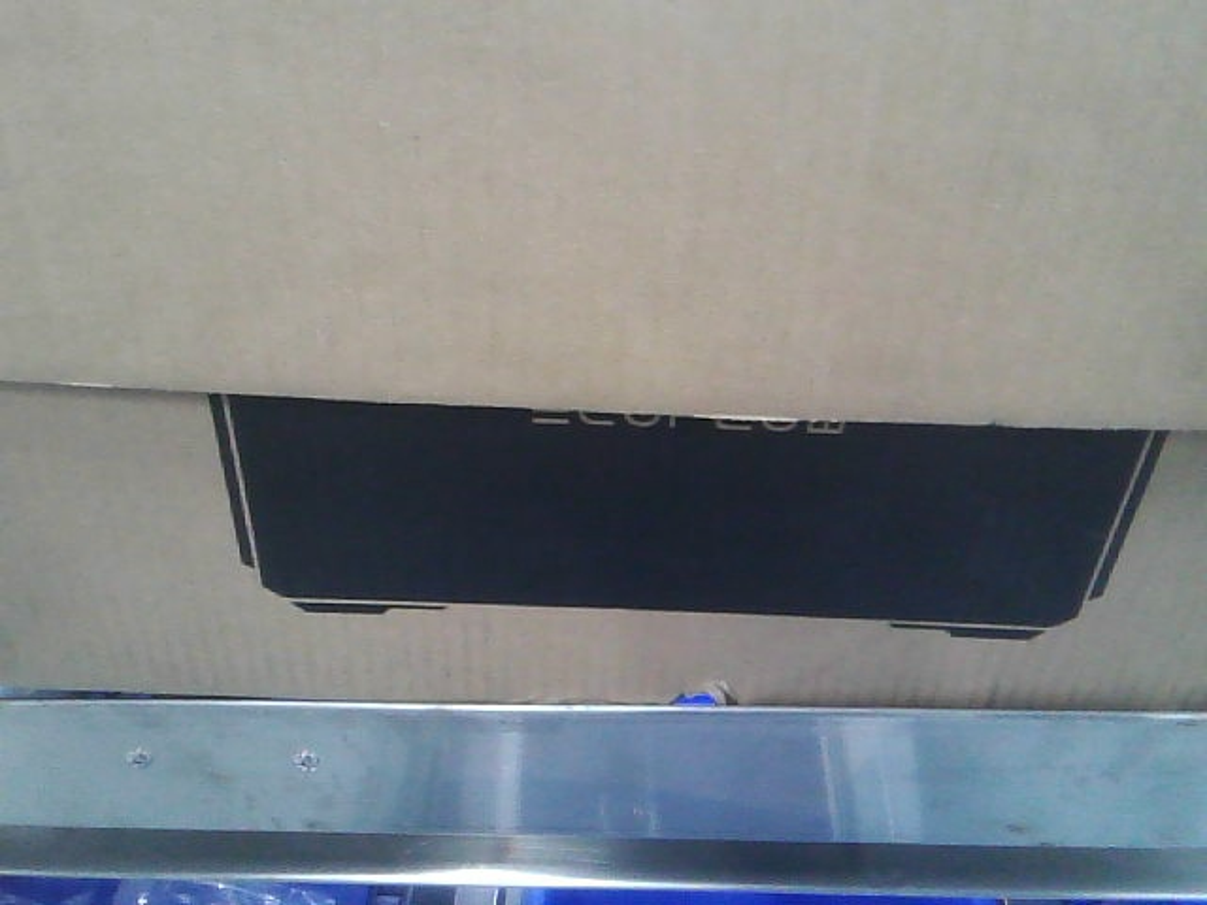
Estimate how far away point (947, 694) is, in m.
0.298
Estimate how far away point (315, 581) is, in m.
0.276
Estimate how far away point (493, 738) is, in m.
0.306
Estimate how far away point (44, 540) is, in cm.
26.9
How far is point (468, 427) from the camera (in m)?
0.249
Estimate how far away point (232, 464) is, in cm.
25.5
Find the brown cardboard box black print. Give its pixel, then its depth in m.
(295, 404), 0.246 m
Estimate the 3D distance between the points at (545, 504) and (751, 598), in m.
0.069
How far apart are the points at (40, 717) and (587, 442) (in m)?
0.210
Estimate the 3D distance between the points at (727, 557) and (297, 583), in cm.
12.8
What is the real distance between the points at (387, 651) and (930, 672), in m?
0.171
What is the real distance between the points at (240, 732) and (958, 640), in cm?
23.6
